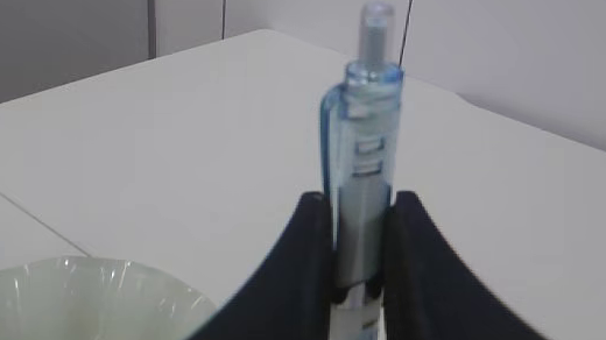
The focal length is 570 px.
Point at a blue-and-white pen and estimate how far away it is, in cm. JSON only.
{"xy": [360, 111], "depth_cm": 10.2}
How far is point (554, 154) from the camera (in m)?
0.798
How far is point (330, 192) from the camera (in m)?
0.113
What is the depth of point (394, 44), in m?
1.006
